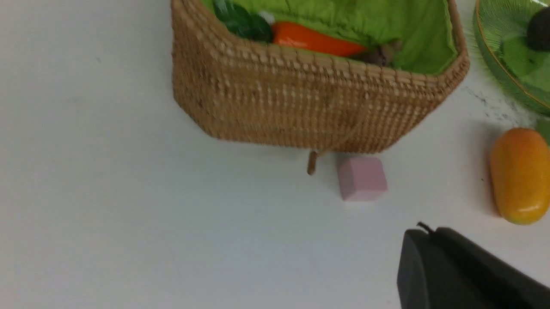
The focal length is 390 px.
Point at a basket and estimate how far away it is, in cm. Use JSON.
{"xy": [264, 93], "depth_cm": 33.1}
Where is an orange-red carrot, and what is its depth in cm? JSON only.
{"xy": [294, 35], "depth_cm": 40.6}
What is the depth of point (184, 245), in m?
0.35
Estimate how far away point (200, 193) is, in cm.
37.0
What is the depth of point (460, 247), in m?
0.10
